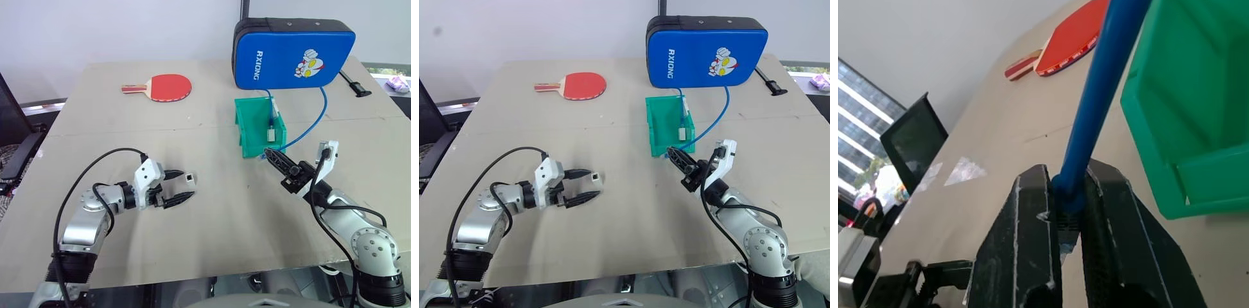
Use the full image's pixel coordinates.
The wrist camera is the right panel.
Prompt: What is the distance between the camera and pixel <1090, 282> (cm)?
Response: Maybe 7.2 centimetres.

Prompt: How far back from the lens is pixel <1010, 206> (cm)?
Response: I'd estimate 7.4 centimetres.

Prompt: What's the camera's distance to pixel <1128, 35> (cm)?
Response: That's 6.0 centimetres.

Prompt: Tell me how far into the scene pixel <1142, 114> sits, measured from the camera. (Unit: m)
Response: It's 0.173 metres away.

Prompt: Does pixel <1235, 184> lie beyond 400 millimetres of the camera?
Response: Nope

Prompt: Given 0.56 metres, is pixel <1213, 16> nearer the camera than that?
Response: Yep

